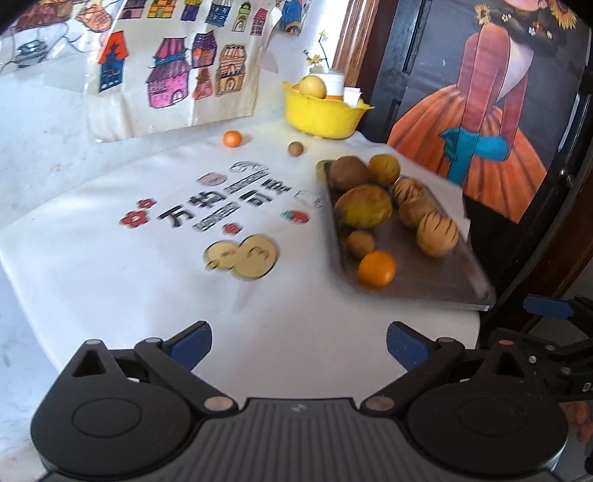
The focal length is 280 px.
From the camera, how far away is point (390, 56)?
2.212 feet

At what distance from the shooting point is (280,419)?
0.052 metres

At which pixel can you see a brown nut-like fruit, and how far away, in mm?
(295, 148), 449 mm

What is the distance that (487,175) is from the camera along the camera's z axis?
761mm

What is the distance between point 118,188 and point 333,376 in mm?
314

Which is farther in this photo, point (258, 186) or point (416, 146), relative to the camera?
point (416, 146)

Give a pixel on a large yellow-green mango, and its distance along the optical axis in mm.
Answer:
[365, 206], 287 mm

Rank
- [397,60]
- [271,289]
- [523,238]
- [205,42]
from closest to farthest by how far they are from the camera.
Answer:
[271,289] < [205,42] < [397,60] < [523,238]

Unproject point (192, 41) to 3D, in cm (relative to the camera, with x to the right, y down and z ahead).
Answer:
(-15.9, -32.4, 29.5)

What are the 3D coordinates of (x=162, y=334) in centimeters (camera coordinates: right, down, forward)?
(-9.3, 5.3, 16.7)

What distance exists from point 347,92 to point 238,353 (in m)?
0.620

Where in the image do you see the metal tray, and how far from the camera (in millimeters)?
[444, 281], 277 millimeters

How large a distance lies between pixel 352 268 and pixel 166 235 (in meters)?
0.183

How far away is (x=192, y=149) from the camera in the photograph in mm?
401

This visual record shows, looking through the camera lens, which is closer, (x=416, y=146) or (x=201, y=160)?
(x=201, y=160)

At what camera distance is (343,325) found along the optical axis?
0.688ft

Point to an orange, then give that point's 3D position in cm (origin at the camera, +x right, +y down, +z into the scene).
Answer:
[376, 269], at (6.8, 1.1, 23.5)

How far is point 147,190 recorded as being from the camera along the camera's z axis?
29.1 cm

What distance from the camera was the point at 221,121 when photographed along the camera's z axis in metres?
0.466

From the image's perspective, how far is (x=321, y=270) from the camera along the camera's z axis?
253mm

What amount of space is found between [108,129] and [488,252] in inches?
47.37

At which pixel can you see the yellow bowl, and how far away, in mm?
(322, 116), 515 mm

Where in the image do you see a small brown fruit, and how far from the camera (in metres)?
[360,243], 0.268 metres
